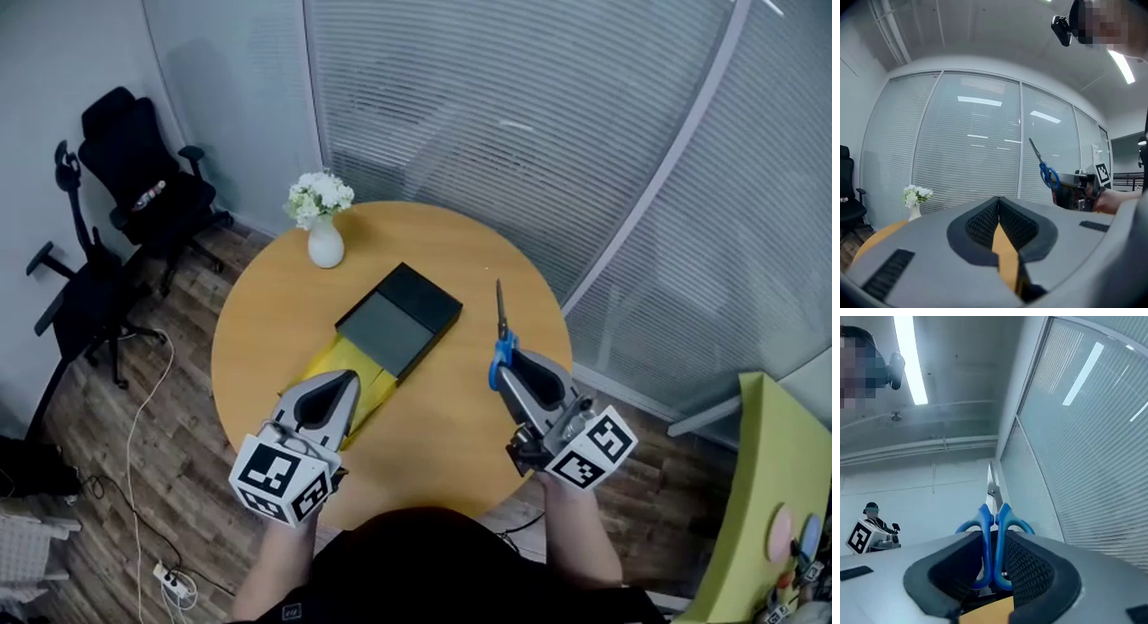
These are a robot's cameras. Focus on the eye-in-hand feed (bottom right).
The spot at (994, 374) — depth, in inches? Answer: 82.9
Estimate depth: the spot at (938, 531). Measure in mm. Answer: 1987
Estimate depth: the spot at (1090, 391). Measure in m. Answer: 0.551
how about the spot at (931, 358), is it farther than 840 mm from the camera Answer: yes
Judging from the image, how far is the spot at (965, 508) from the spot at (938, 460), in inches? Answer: 47.1
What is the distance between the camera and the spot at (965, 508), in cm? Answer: 224.6
